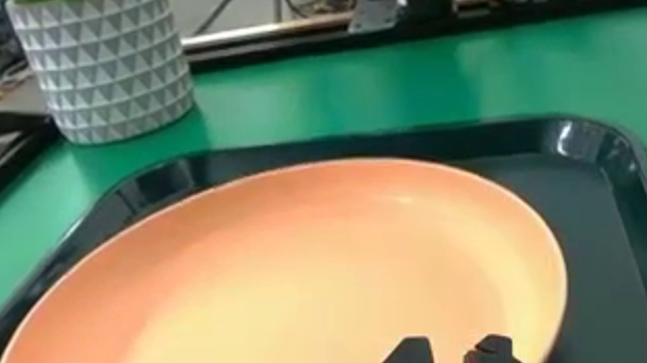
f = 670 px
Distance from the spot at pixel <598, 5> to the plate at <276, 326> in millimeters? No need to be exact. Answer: 648
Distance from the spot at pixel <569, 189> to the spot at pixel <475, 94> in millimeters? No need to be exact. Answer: 221
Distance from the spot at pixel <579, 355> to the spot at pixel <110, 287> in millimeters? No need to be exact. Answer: 248
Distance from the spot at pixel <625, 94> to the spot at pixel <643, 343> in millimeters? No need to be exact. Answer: 336
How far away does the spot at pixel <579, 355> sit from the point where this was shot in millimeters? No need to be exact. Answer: 306
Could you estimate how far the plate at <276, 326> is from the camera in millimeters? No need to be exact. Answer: 364
